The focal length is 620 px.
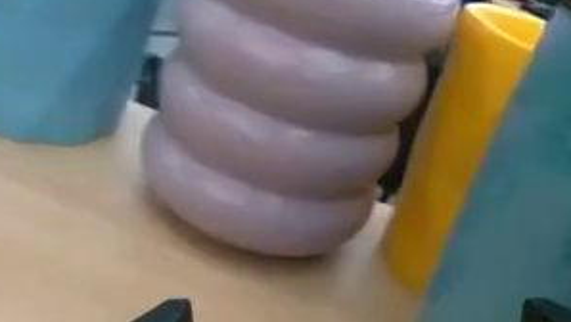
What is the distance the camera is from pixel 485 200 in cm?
13.3

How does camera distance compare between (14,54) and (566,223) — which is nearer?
(566,223)

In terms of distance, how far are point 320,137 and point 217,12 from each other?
4.8 cm

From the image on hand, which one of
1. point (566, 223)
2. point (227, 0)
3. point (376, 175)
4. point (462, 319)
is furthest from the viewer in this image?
point (376, 175)

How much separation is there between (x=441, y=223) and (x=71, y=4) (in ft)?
0.47

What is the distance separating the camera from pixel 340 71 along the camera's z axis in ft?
0.61

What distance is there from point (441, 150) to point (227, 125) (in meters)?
0.07

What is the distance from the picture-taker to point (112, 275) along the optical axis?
0.19 m

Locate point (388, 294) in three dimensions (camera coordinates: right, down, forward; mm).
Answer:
(38, 49, 225)

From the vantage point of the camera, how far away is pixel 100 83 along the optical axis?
9.26 inches

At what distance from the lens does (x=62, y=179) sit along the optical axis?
0.733 ft

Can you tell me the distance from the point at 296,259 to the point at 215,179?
0.05 m

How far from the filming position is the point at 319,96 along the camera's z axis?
186 millimetres

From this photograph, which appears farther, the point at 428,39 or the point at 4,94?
the point at 4,94

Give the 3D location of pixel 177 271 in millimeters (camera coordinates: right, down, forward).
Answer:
(-35, 36, 199)

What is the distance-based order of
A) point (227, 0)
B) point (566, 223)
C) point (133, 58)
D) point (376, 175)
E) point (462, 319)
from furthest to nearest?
1. point (133, 58)
2. point (376, 175)
3. point (227, 0)
4. point (462, 319)
5. point (566, 223)

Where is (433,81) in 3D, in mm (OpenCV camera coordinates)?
(51, -27, 213)

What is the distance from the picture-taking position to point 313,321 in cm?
19.9

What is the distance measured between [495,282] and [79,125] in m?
0.17

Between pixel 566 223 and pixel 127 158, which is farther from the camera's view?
pixel 127 158

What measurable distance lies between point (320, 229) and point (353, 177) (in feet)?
0.07

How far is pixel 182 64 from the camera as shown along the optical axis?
0.20 meters

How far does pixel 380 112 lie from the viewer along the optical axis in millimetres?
194
